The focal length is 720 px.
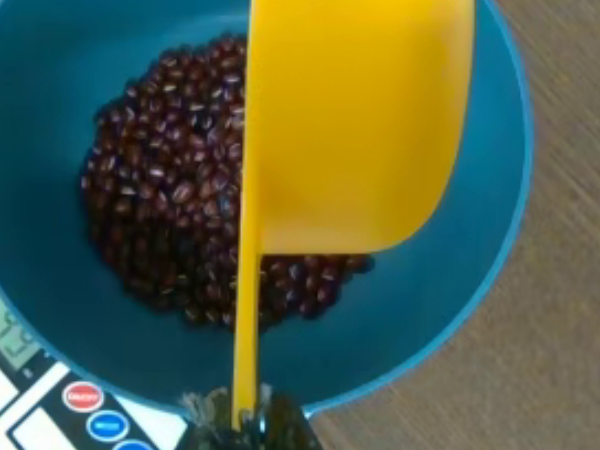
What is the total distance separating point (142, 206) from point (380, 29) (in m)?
0.174

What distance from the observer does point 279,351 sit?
0.249 metres

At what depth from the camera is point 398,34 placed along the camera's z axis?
0.324ft

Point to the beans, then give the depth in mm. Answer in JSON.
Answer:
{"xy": [166, 199], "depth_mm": 258}

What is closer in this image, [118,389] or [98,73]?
[118,389]

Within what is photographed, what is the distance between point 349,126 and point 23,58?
0.533ft

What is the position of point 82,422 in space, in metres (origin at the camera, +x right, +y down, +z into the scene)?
(-0.082, 0.074, 0.271)

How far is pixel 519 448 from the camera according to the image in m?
0.299

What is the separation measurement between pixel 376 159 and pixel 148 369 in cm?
13.4

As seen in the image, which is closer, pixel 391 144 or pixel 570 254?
pixel 391 144

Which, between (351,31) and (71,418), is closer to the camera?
(351,31)

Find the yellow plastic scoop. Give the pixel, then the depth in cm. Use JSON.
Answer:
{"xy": [365, 43], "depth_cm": 9.8}

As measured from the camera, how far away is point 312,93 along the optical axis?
9.8 centimetres

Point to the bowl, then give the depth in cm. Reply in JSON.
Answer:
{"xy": [12, 124], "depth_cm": 22.4}

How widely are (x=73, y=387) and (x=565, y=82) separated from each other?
0.247 meters

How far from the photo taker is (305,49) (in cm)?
9.7

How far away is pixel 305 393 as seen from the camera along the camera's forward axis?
0.681 feet

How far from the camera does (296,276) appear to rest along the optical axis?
0.853ft

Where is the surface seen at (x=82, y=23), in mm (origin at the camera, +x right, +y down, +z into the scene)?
(-76, -70, 241)

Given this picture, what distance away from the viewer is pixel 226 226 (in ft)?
0.855
